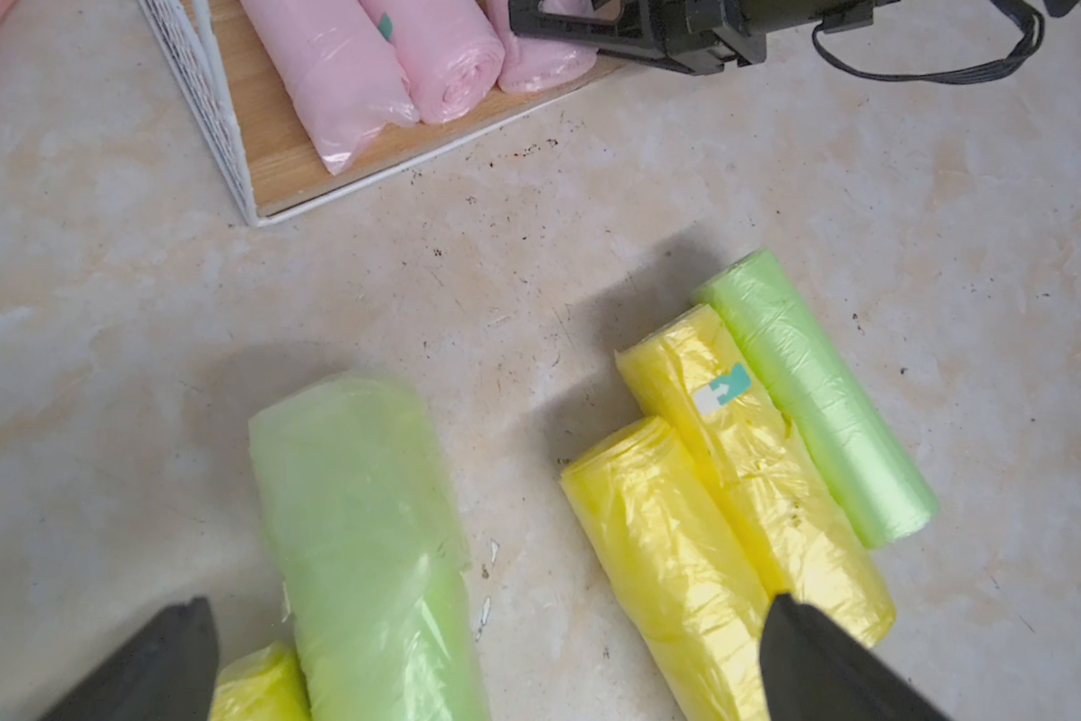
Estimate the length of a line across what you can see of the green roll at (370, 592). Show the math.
Physical span ≈ 6.1 cm
Edge pixels: (289, 614), (468, 567)
Span in pixels = √((468 - 289)² + (614 - 567)²) = 185 px
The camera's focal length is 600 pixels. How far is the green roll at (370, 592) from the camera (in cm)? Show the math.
Distance from the camera = focal length · physical span / span in pixels = 600 · 6.1 / 185 = 19.8 cm
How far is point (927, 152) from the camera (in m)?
0.392
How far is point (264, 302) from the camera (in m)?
0.264
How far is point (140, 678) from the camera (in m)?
0.074
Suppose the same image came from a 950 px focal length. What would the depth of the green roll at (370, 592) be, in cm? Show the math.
Distance from the camera = focal length · physical span / span in pixels = 950 · 6.1 / 185 = 31.3 cm
